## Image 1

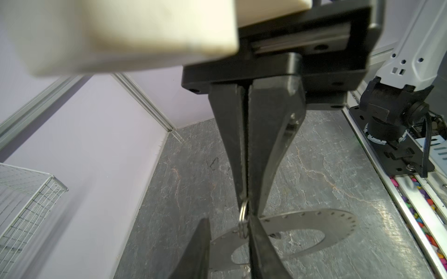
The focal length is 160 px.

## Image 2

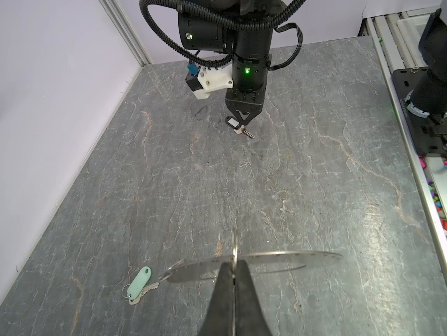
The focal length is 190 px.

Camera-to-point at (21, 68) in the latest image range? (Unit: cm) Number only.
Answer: 42.7
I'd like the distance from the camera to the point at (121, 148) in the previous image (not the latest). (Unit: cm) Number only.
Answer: 60.7
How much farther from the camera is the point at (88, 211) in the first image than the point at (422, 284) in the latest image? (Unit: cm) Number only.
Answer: 24.6
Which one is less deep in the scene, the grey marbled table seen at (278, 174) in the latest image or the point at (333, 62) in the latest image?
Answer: grey marbled table seen at (278, 174) in the latest image
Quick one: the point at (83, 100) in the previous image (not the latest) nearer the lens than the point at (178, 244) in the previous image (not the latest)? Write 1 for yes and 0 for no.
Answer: 0
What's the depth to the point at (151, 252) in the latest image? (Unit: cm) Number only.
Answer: 34.6
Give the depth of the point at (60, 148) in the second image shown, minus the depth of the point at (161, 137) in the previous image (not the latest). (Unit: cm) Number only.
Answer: -30.7
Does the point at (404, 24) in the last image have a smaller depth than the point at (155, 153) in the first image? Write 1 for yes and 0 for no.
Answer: 1
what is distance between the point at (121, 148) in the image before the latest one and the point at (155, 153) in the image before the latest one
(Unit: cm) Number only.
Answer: 15.6
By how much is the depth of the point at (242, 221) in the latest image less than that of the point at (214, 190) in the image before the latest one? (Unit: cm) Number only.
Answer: 15.9
